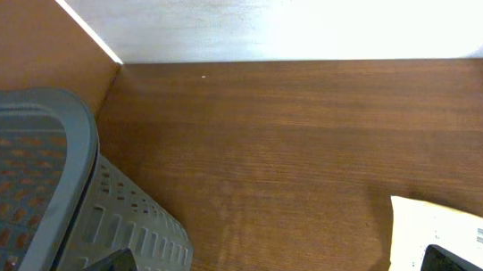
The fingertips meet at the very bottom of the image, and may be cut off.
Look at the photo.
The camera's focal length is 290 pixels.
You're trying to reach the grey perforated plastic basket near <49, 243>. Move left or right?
Left, that's it.

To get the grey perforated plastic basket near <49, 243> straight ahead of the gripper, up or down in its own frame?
Shift down.

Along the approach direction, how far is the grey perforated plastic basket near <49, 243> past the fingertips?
Approx. 5.4 cm.

